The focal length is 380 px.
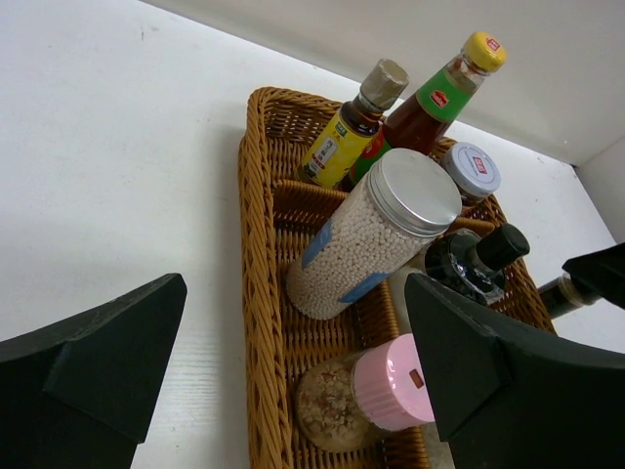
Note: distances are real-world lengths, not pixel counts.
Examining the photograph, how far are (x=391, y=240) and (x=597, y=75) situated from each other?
0.645 metres

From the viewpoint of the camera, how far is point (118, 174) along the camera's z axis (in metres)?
0.322

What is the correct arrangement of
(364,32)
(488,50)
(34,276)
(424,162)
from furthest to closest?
(364,32) → (488,50) → (34,276) → (424,162)

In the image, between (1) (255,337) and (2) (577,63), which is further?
(2) (577,63)

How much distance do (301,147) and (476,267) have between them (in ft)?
0.785

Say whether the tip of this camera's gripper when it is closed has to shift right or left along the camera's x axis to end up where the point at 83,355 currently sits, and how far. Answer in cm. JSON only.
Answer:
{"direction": "left", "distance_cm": 4.5}

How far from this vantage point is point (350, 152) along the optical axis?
0.327 metres

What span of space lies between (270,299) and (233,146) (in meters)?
0.204

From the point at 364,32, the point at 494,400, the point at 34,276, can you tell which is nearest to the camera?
the point at 494,400

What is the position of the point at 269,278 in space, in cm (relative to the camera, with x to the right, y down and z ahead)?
(-2.5, 2.7, 26.7)

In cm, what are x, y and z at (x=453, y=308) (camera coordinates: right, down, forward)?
(4.0, 1.8, 10.2)

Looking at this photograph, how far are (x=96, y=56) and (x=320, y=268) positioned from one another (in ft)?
1.053

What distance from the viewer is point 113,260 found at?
28.4 cm

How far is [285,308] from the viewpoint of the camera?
0.315 meters

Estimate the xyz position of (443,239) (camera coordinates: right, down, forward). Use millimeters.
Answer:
(101, 0, 278)

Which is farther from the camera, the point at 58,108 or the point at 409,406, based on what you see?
the point at 58,108

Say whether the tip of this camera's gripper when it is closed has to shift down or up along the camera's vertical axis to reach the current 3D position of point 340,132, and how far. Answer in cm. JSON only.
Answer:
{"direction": "up", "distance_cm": 10.5}

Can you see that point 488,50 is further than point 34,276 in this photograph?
Yes

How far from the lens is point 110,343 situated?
0.096 meters

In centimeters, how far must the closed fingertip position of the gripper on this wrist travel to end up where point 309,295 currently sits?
15.0

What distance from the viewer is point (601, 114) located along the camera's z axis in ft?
2.271

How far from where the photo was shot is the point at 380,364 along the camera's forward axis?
0.668ft

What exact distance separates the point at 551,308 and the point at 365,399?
30.5cm

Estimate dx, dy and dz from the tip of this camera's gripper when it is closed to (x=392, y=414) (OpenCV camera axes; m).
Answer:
(0.051, 0.076, 0.050)

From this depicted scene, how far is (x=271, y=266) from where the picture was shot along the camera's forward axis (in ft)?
0.882

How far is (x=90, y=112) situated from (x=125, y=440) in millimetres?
327

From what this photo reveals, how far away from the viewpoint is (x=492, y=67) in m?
0.286
